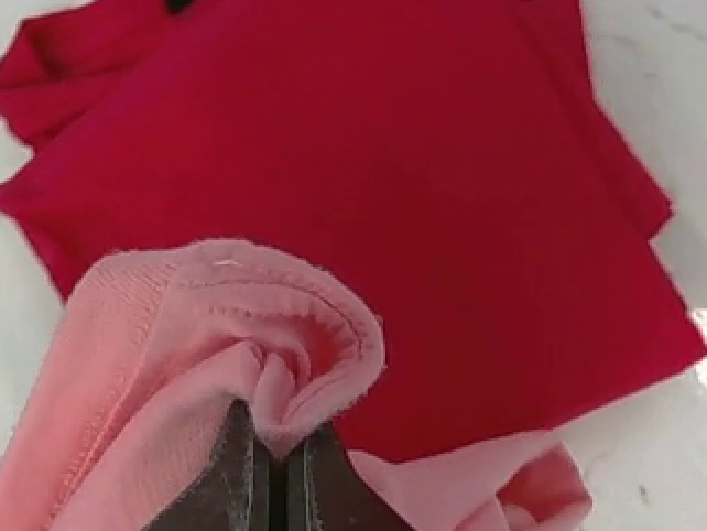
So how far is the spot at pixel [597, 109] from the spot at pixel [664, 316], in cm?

Around 7.4cm.

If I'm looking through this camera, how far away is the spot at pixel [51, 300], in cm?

It's about 38.7cm away.

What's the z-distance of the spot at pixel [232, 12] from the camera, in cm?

32.9cm or so.

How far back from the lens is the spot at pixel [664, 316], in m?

I'd say 0.280m.

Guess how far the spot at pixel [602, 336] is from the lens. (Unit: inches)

The camera is 11.4in from the spot at pixel [602, 336].

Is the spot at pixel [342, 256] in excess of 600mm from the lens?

no

